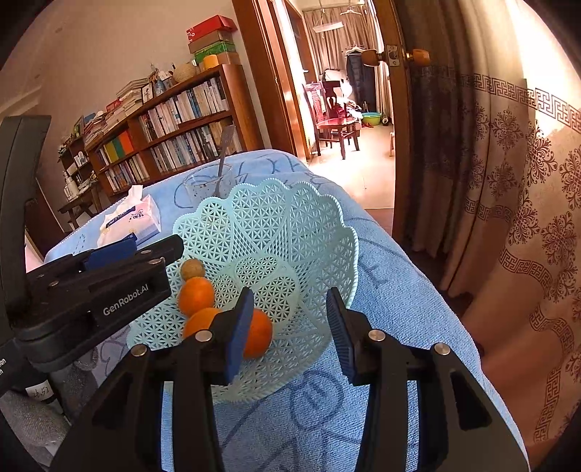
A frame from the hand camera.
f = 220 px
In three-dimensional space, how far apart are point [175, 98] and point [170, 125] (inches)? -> I get 7.5in.
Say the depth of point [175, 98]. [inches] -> It's 40.2in away.
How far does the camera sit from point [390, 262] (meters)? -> That's 0.172m.
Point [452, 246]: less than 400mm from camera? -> no
